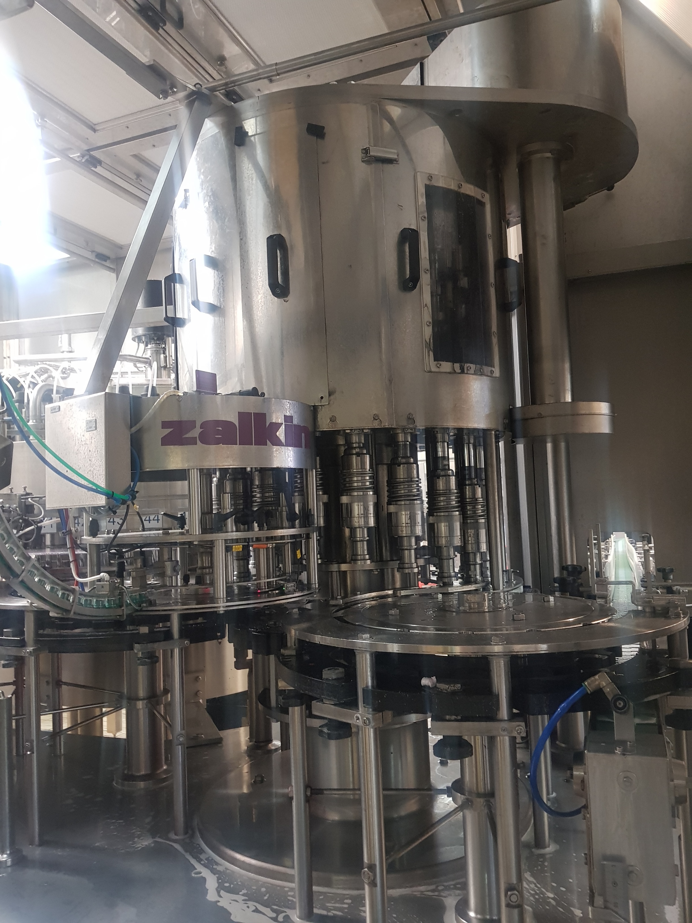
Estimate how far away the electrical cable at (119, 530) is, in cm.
157.0
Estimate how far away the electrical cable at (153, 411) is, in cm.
164.0
